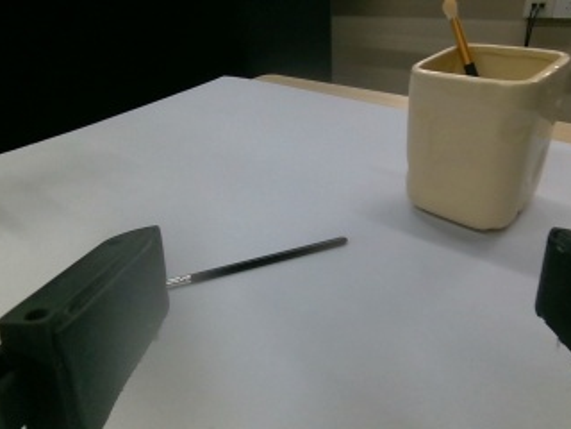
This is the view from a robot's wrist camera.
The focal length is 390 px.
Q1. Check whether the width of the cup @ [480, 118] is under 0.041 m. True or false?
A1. false

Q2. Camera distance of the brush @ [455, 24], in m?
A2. That's 0.284 m.

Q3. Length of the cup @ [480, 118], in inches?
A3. I'd guess 5.3 in.

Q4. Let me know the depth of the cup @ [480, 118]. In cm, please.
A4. Estimated at 23.4 cm.

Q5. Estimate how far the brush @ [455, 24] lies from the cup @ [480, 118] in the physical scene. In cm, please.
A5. I get 9.6 cm.

